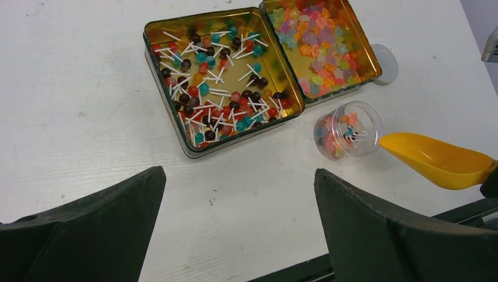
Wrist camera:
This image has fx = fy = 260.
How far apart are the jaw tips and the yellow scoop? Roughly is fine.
29 cm
